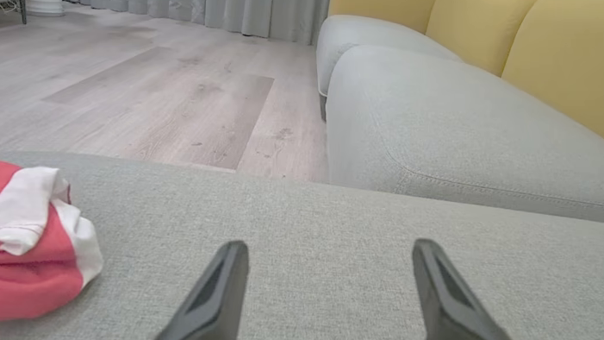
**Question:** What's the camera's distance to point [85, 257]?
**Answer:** 22.4 centimeters.

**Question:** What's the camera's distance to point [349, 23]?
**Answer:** 218.2 centimeters.

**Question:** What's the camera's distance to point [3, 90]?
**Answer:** 156.4 centimeters.

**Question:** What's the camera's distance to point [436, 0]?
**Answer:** 256.8 centimeters.

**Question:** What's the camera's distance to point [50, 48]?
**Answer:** 217.7 centimeters.

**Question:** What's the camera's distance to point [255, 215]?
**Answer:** 32.2 centimeters.

